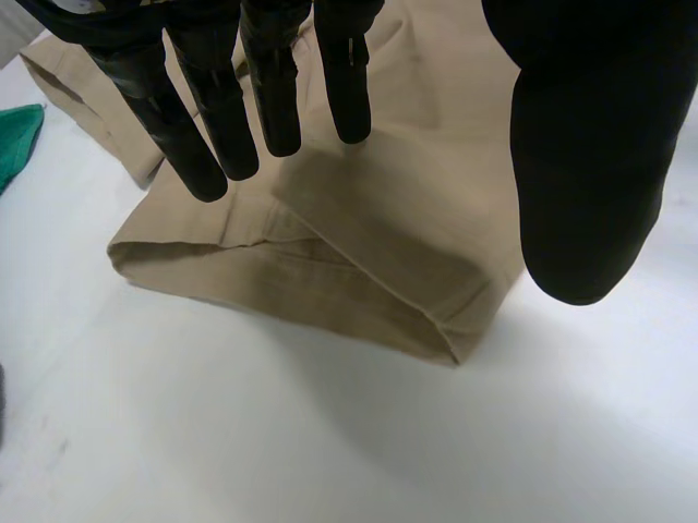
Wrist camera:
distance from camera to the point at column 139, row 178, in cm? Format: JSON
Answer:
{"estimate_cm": 28}
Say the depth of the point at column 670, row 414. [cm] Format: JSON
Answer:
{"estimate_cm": 13}
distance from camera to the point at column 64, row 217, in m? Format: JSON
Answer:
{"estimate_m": 0.29}
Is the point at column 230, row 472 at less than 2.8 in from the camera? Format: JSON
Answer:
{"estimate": false}
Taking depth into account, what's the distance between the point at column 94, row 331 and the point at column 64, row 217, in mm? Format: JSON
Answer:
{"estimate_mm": 110}
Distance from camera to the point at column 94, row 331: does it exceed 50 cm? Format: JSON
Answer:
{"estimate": false}
